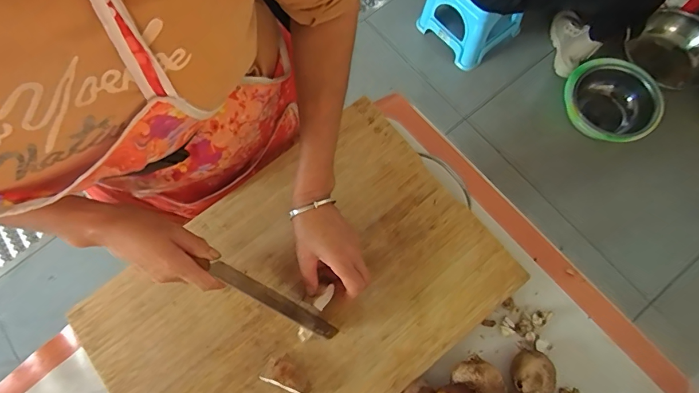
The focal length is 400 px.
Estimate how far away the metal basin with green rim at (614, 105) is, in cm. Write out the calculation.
Endpoints: (563, 99), (664, 99)
Physical size ≈ 32.3 cm
Size in pixels = 664 − 563 = 101 px
Depth = focal length × physical size ÷ size in pixels = 400 × 32.3 ÷ 101 = 127.9 cm
